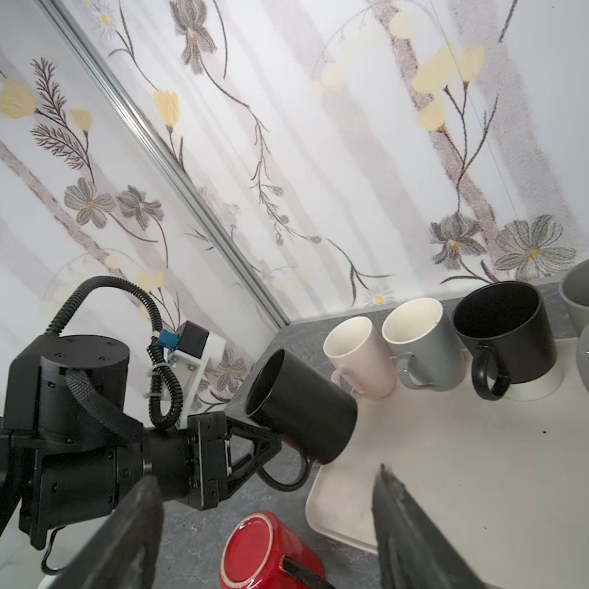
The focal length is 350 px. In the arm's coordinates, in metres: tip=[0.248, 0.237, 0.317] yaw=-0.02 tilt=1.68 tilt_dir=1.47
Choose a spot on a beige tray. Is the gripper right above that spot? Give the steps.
Beige tray: at (587, 501)
Going straight down, the gripper lands: below the picture
Error right in the picture ≈ 0.122 m
Error up in the picture ≈ 0.156 m
Picture right, in the arm's axes = (cos(yaw), sin(yaw)) = (cos(-0.02), sin(-0.02)) = (1.000, -0.020)
Picture up, in the arm's axes = (-sin(yaw), cos(yaw)) = (0.020, 1.000)
Move = error right × picture right + error up × picture up = 0.122 × (1.000, -0.020) + 0.156 × (0.020, 1.000) = (0.125, 0.154) m
Target = tip + move = (0.248, 0.237) + (0.125, 0.154) = (0.373, 0.391) m
Length of the move = √(0.125² + 0.154²) = 0.198 m
Lined up (within 0.02 m)? 0.198 ≥ 0.02, so no
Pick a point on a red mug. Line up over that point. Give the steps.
Red mug: at (271, 572)
Going straight down, the gripper lands: below the picture
Error right in the picture ≈ -0.153 m
Error up in the picture ≈ 0.171 m
Picture right, in the arm's axes = (cos(yaw), sin(yaw)) = (cos(-0.02), sin(-0.02)) = (1.000, -0.020)
Picture up, in the arm's axes = (-sin(yaw), cos(yaw)) = (0.020, 1.000)
Move = error right × picture right + error up × picture up = -0.153 × (1.000, -0.020) + 0.171 × (0.020, 1.000) = (-0.150, 0.174) m
Target = tip + move = (0.248, 0.237) + (-0.150, 0.174) = (0.098, 0.411) m
Length of the move = √((-0.150)² + 0.174²) = 0.230 m
Lined up before moving (within 0.02 m)? 0.230 ≥ 0.02, so no
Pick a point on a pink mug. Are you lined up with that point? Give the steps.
Pink mug: at (357, 349)
Going straight down, the gripper lands: below the picture
Error right in the picture ≈ 0.024 m
Error up in the picture ≈ 0.359 m
Picture right, in the arm's axes = (cos(yaw), sin(yaw)) = (cos(-0.02), sin(-0.02)) = (1.000, -0.020)
Picture up, in the arm's axes = (-sin(yaw), cos(yaw)) = (0.020, 1.000)
Move = error right × picture right + error up × picture up = 0.024 × (1.000, -0.020) + 0.359 × (0.020, 1.000) = (0.031, 0.359) m
Target = tip + move = (0.248, 0.237) + (0.031, 0.359) = (0.279, 0.596) m
Length of the move = √(0.031² + 0.359²) = 0.360 m
Lined up (within 0.02 m)? 0.360 ≥ 0.02, so no
